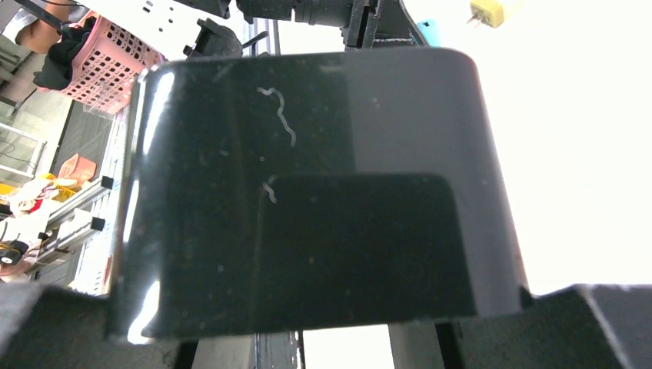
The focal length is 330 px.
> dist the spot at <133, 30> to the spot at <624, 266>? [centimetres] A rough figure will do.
57 cm.
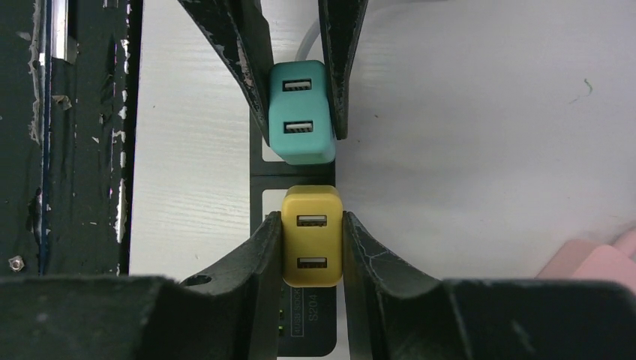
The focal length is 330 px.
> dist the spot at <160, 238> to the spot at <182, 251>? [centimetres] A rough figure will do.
2 cm.
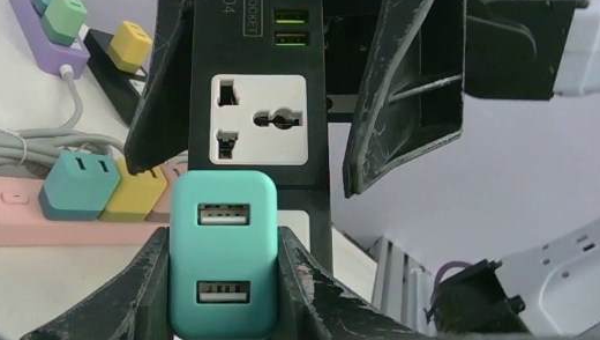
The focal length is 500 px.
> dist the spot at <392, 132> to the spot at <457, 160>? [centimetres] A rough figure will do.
55 cm.
